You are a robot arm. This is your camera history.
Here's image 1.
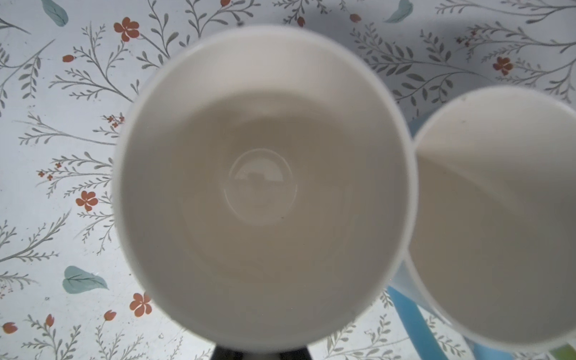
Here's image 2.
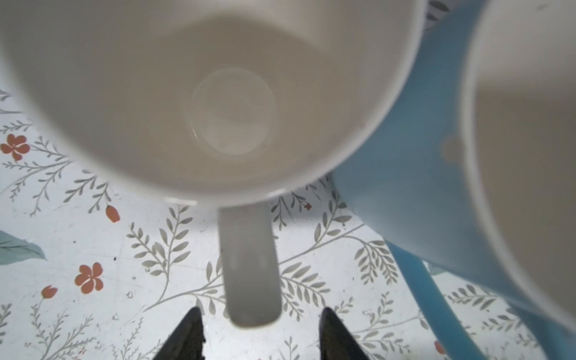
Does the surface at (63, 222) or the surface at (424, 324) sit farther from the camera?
The surface at (424, 324).
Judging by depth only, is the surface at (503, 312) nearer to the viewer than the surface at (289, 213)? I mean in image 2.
No.
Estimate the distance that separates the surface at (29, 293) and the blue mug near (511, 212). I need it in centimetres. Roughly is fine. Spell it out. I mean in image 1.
Twenty-nine centimetres.
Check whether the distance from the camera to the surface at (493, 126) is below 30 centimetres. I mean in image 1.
Yes.
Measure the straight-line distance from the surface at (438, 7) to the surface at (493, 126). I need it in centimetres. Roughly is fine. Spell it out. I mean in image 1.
Sixteen centimetres.
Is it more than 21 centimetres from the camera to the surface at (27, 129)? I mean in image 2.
No.
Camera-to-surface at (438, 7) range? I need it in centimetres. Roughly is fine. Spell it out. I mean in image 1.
Twenty-one centimetres.
